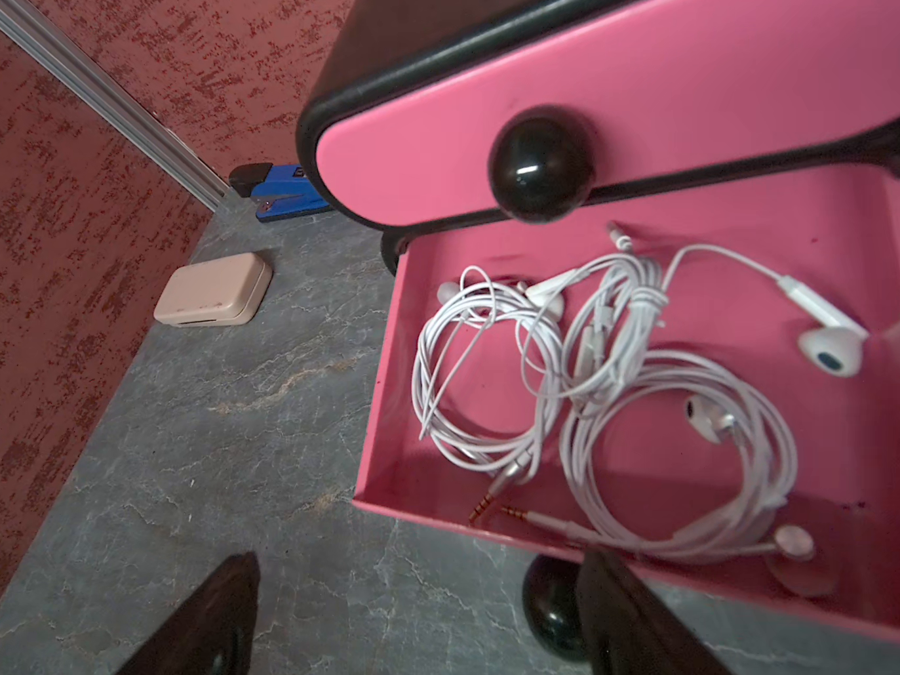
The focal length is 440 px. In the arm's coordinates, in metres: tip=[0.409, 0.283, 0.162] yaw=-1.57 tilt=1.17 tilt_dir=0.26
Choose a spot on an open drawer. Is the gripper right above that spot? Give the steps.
Open drawer: pixel (378, 420)
Going straight down, the gripper lands at: (589, 631)
Offset right in the image ≈ -0.052 m
Offset up in the image ≈ 0.070 m
Image right, in the arm's axes = (cos(yaw), sin(yaw)) = (cos(-1.57), sin(-1.57)) = (0.001, -1.000)
Image up, in the arm's axes = (-sin(yaw), cos(yaw)) = (1.000, 0.001)
Move = offset right × image right + offset up × image up = -0.052 × (0.001, -1.000) + 0.070 × (1.000, 0.001) = (0.070, 0.052) m
New position = tip + move = (0.409, 0.283) + (0.070, 0.052) = (0.479, 0.335) m
Distance to move = √(0.070² + 0.052²) = 0.087 m
Lined up (within 0.02 m)? 0.087 ≥ 0.02, so no
